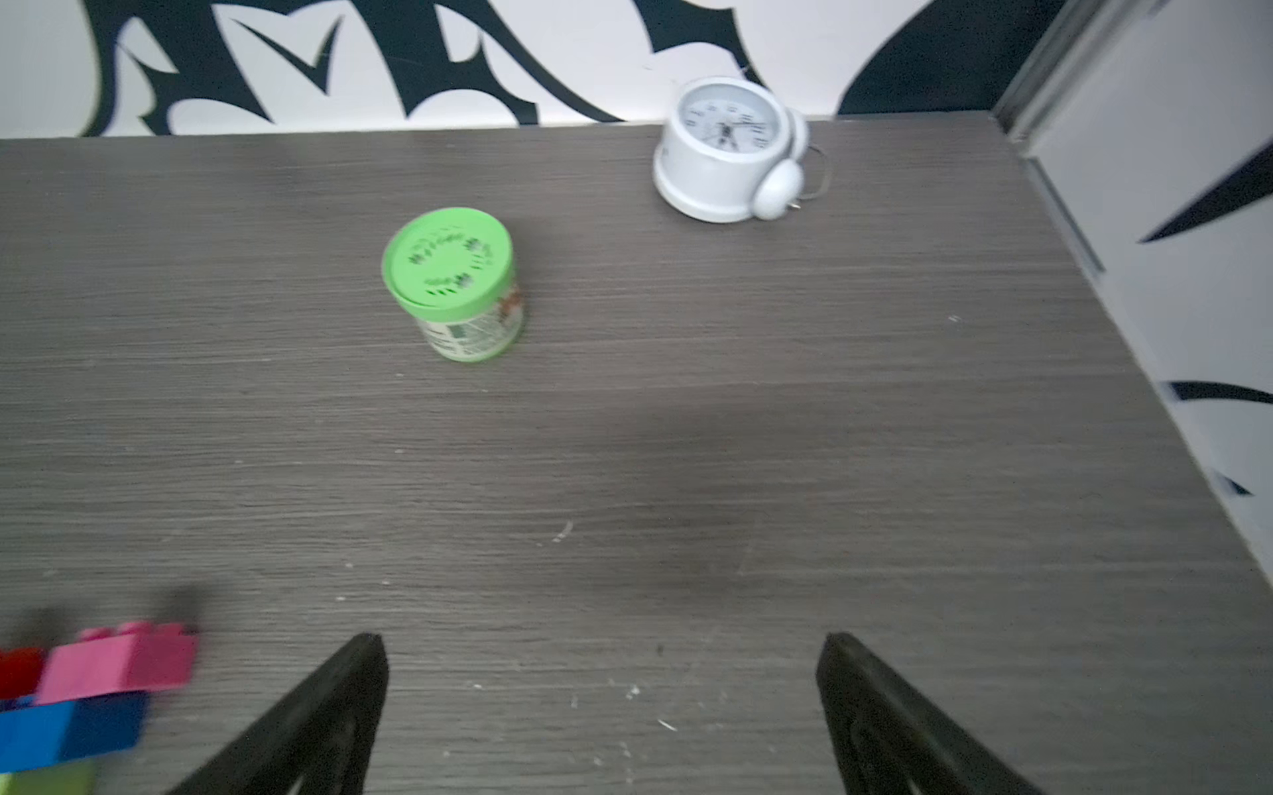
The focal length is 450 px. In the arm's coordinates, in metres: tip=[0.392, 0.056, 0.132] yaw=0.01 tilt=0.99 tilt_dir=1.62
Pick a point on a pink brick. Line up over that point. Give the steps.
Pink brick: at (139, 658)
Spot straight below the gripper: (636, 667)
Error right in the image ≈ -0.203 m
Error up in the image ≈ 0.000 m
Image right, in the arm's axes = (cos(yaw), sin(yaw)) = (cos(0.01), sin(0.01)) = (1.000, 0.010)
Image up, in the arm's axes = (-sin(yaw), cos(yaw)) = (-0.010, 1.000)
Move = error right · image right + error up · image up = -0.203 · (1.000, 0.010) + 0.000 · (-0.010, 1.000) = (-0.203, -0.002) m
Goal = tip + move = (0.392, 0.056) + (-0.203, -0.002) = (0.189, 0.054) m
Length of the move = √((-0.203)² + (-0.002)²) = 0.203 m
Lined up already (within 0.02 m)? 0.203 ≥ 0.02, so no
